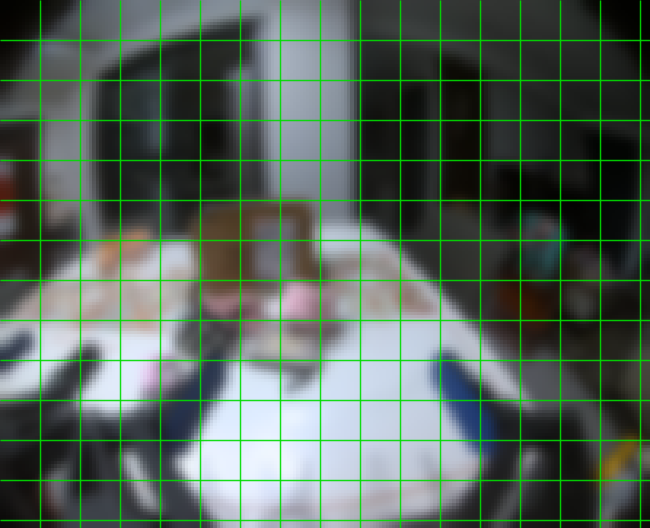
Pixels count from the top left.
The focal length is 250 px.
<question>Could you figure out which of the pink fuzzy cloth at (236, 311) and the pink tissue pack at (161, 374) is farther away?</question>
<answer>Farther: the pink fuzzy cloth</answer>
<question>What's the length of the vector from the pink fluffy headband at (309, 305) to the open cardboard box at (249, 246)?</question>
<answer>That's roughly 186 millimetres.</answer>
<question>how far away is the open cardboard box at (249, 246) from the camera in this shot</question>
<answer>It's about 424 millimetres away.</answer>
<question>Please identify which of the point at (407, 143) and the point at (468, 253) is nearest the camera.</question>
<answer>It's the point at (468, 253).</answer>
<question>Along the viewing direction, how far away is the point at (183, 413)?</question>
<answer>Close to 66 millimetres.</answer>
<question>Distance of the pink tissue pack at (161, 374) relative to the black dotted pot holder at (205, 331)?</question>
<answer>About 84 millimetres.</answer>
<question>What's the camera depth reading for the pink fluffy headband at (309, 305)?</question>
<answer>The depth is 310 millimetres.</answer>
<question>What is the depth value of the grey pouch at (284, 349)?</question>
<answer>It's 309 millimetres away.</answer>
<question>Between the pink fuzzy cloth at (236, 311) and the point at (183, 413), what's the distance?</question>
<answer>Around 309 millimetres.</answer>
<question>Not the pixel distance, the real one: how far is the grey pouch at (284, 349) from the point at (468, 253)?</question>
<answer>Straight line: 416 millimetres.</answer>
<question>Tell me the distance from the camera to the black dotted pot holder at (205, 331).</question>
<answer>I'd estimate 288 millimetres.</answer>
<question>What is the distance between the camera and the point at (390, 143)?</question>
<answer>3379 millimetres or so.</answer>
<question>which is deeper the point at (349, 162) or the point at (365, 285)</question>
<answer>The point at (349, 162) is the farther one.</answer>
